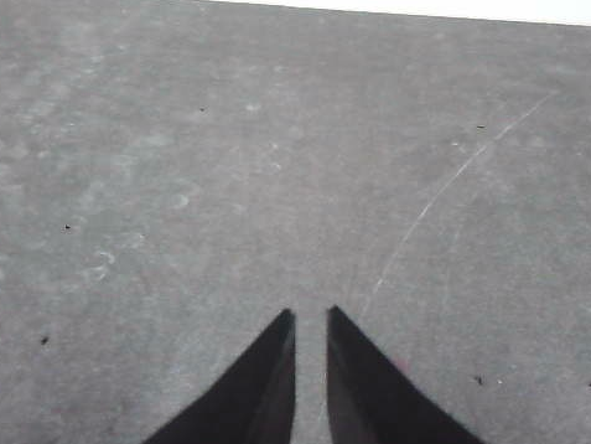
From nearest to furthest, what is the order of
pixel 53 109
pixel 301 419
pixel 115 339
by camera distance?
pixel 301 419 < pixel 115 339 < pixel 53 109

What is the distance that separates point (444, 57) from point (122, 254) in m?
0.41

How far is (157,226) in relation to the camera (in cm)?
32.8

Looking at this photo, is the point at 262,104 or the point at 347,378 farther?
the point at 262,104

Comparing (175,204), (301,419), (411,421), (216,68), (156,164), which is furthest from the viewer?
(216,68)

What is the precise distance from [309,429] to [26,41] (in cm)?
48.1

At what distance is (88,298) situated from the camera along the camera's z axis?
0.28 m

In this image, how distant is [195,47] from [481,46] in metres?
0.31

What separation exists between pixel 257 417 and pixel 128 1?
667 millimetres

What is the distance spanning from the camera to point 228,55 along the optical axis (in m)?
0.54

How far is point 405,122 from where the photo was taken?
45.3 centimetres

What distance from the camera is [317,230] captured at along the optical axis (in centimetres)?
33.5

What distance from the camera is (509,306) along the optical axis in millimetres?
292

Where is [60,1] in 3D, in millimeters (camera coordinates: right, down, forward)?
(-270, -253, 638)

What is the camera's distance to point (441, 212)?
1.166 feet

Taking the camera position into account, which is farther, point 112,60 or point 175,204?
point 112,60

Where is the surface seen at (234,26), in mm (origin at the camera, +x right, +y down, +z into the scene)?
(-67, -215, 608)

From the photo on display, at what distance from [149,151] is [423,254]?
0.20 m

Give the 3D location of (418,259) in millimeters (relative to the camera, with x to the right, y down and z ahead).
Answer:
(70, 21, 318)

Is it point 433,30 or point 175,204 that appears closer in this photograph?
point 175,204

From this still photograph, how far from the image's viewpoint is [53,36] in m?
0.55

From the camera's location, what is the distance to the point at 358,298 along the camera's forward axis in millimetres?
292

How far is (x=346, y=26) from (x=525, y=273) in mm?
415
